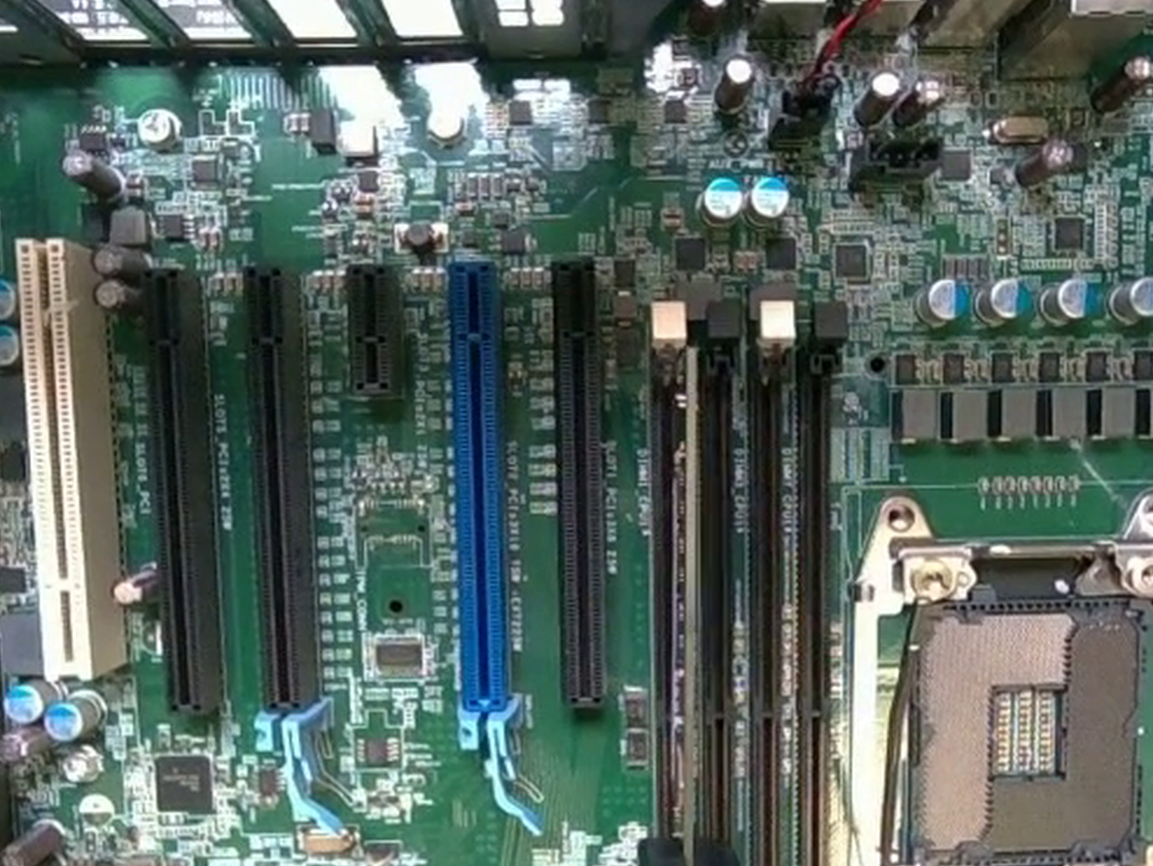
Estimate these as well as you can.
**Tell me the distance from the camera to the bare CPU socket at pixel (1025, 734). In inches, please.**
7.9

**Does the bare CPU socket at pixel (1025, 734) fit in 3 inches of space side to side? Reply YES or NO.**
YES

